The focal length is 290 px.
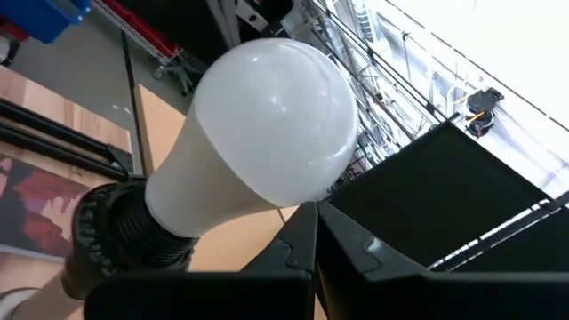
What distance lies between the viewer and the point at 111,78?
245.7 cm

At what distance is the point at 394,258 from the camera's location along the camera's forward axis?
0.063 meters

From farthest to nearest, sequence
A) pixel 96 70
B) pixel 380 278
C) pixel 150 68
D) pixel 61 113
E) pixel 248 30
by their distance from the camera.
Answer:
1. pixel 150 68
2. pixel 96 70
3. pixel 61 113
4. pixel 248 30
5. pixel 380 278

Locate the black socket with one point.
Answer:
(116, 236)

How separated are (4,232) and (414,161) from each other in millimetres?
1285

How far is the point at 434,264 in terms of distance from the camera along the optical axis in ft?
3.315

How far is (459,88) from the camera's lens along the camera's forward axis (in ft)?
12.262

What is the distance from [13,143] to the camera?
0.447 m

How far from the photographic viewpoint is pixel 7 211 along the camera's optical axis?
1.257 ft

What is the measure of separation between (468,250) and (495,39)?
3.103 m

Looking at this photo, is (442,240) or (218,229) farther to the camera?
(442,240)

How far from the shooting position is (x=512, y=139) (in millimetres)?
3403

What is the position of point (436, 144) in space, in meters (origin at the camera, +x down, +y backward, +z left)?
(-0.073, -1.250, -0.660)

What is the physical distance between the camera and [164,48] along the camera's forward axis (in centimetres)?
312.7

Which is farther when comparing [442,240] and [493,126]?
[493,126]

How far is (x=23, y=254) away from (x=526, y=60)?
395.4cm

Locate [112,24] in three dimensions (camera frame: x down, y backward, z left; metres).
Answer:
(-1.471, -3.056, 1.867)

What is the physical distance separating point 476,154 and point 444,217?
0.992ft

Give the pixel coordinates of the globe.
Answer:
(267, 124)
